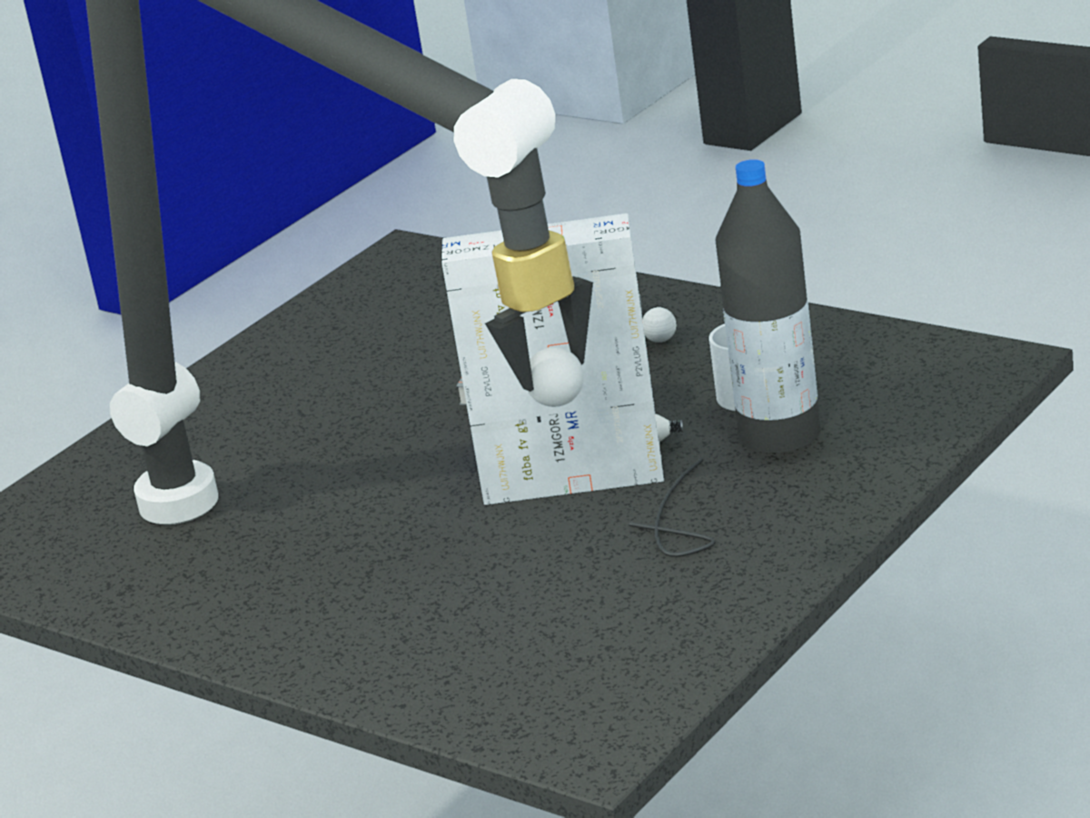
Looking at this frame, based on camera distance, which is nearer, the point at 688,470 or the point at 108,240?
the point at 688,470

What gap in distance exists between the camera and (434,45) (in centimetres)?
584.9

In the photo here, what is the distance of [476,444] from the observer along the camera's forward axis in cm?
271.5

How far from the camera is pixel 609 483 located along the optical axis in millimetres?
2739

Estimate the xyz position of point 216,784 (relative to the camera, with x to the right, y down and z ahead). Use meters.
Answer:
(-0.435, 0.497, 3.466)

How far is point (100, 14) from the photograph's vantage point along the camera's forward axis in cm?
251.7

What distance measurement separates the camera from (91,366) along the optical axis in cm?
464.2

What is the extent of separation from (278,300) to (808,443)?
2164mm

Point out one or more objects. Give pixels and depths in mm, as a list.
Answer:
- box (614,370): 2677 mm

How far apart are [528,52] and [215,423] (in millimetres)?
2486

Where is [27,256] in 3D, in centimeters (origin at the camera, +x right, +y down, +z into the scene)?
(-101.1, -29.7, 511.8)

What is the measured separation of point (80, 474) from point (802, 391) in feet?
2.690

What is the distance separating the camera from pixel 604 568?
2.606 meters

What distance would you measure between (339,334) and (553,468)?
0.522 m

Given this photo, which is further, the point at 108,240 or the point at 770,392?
the point at 108,240

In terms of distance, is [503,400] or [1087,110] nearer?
[503,400]

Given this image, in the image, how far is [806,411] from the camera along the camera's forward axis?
2750mm

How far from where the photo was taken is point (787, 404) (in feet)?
8.972
